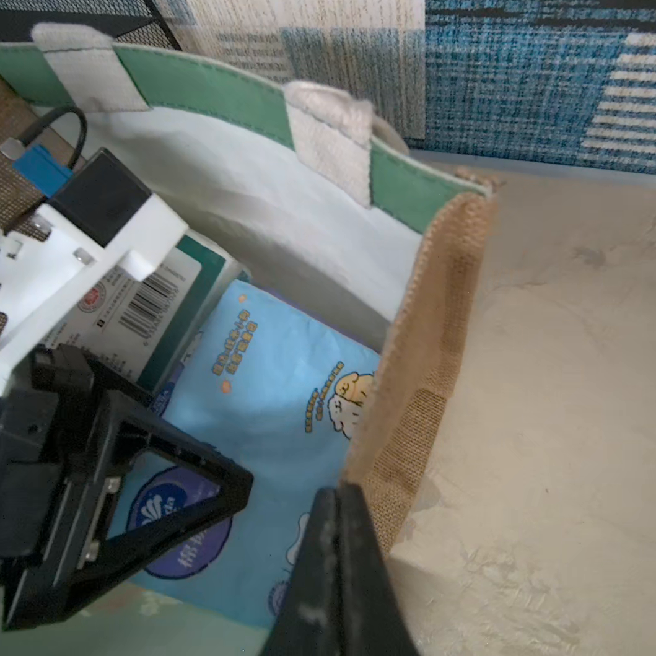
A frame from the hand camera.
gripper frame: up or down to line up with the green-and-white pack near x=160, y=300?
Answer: Down.
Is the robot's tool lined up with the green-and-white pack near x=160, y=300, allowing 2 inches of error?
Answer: No.
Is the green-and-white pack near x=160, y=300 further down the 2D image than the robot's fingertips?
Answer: No.
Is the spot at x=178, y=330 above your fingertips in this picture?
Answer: Yes.
